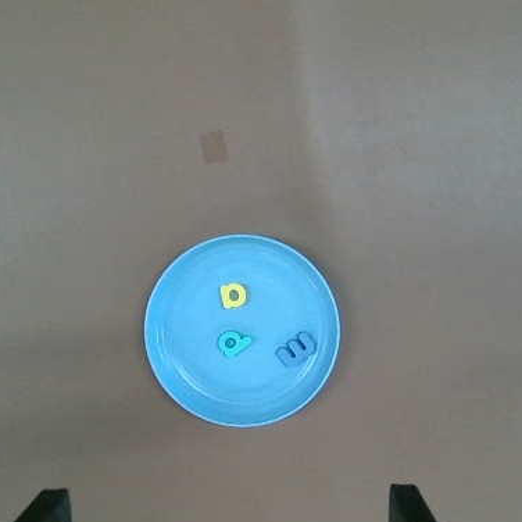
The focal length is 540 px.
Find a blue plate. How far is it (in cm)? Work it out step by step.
Position in the image: (242, 318)
Edges: (145, 331), (339, 331)
Size in the image = 339 - 145 = 194 px
Actual size ≈ 19.7 cm
Distance = focal length · actual size / size in the image = 540 · 19.7 / 194 = 54.8 cm
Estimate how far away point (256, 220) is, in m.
0.555
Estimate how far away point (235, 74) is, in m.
0.537
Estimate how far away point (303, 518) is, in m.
0.594
